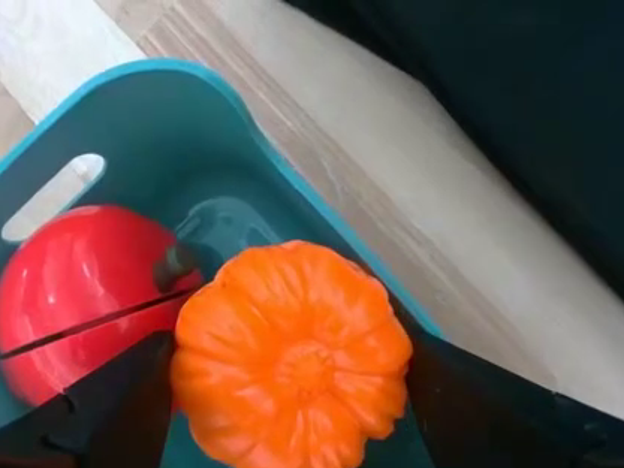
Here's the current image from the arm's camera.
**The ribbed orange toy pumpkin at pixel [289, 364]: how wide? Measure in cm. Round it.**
5 cm or so.

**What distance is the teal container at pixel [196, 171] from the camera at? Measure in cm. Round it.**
The depth is 15 cm.

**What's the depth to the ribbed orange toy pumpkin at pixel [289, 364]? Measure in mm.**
About 98 mm.

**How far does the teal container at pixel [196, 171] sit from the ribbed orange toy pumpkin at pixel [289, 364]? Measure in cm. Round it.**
~7 cm

